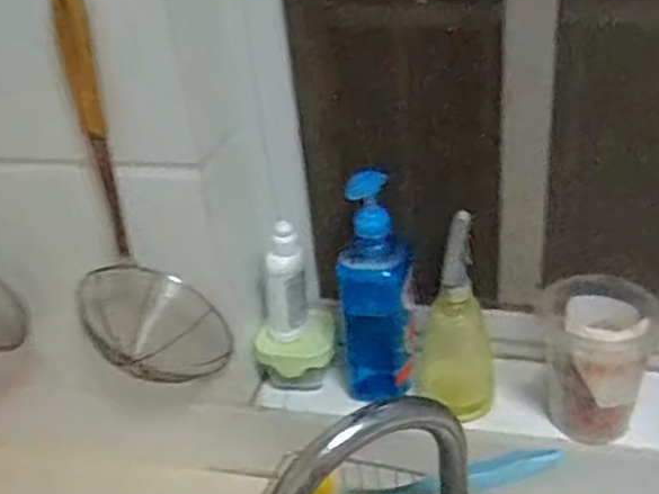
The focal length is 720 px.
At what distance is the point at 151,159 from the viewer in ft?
2.239

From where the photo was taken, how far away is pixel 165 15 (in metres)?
0.641

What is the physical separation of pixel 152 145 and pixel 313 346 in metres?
0.292

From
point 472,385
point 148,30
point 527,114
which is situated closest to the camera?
point 148,30

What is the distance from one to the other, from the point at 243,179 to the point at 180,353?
19.5 centimetres

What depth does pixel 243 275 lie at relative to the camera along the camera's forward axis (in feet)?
2.639

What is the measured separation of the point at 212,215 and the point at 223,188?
0.100ft

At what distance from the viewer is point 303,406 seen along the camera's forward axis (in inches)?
33.35

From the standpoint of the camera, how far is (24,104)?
890mm

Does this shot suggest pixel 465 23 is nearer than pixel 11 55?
Yes

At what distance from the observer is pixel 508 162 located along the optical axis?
74.0cm

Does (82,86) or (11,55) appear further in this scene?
(11,55)

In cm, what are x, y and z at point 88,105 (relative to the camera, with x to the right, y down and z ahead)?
(-21.2, -12.6, 65.5)

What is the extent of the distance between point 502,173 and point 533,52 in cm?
13.2

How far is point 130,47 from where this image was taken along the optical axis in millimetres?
645

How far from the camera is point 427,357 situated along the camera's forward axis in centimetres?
77.5

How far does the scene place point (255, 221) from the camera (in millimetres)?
793

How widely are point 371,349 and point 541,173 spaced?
0.865 ft

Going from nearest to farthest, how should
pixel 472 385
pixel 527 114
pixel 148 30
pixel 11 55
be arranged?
pixel 148 30
pixel 527 114
pixel 472 385
pixel 11 55

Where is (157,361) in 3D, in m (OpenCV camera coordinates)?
(-0.179, 0.120, 0.766)

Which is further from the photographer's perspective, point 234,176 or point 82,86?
point 234,176

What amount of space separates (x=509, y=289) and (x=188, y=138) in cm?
39.7

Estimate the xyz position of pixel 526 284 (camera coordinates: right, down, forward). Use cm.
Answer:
(22.7, 4.3, 81.2)
